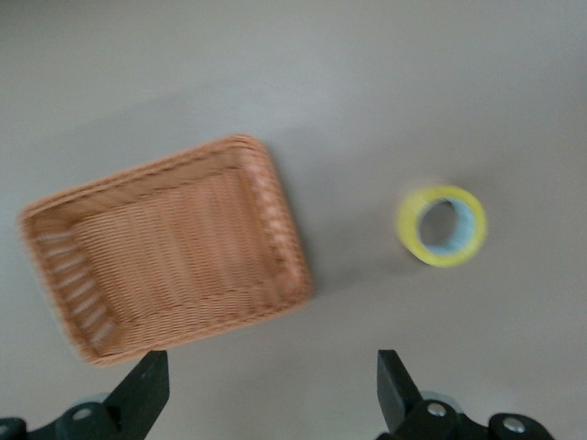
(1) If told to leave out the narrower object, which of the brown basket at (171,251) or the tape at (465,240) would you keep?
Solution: The brown basket
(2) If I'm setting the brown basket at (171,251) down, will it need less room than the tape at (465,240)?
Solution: No
